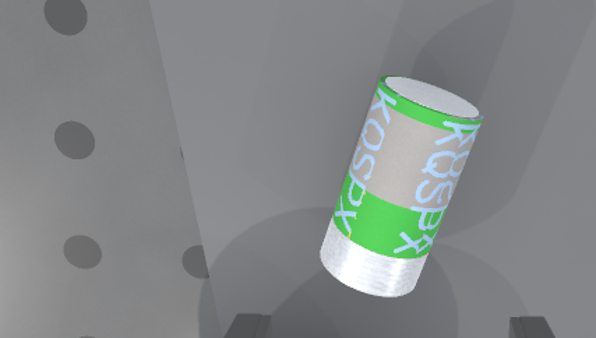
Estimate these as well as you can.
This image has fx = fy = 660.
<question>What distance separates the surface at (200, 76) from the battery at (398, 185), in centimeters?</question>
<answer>7.6 centimeters</answer>
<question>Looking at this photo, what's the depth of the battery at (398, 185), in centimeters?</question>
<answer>18.5 centimeters</answer>
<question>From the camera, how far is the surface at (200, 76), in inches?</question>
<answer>8.6 inches</answer>
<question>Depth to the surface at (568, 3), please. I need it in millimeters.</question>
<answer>191 millimeters</answer>
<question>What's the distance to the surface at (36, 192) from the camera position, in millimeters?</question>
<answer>241 millimeters</answer>
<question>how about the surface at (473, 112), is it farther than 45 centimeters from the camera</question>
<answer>no</answer>
